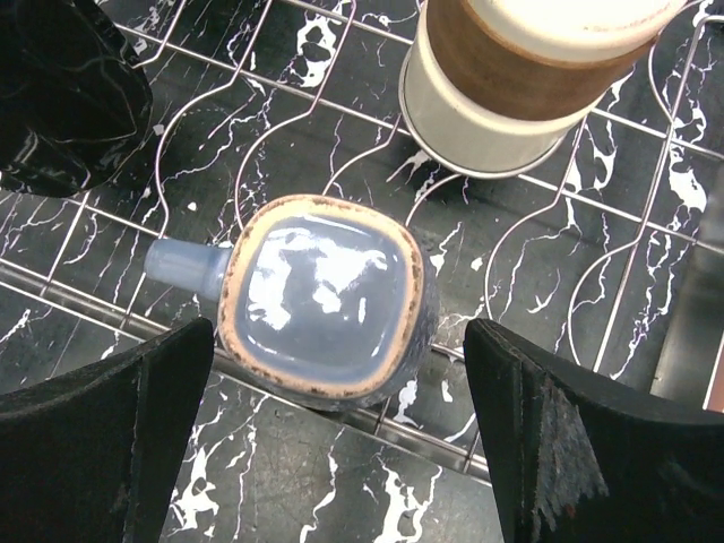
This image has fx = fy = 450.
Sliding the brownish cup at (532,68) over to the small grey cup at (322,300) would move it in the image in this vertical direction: down.
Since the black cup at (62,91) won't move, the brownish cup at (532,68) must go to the left in the image to meet it.
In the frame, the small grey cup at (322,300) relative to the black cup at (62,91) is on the right.
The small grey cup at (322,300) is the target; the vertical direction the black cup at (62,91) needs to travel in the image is down.
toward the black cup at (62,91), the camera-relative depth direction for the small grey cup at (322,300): farther
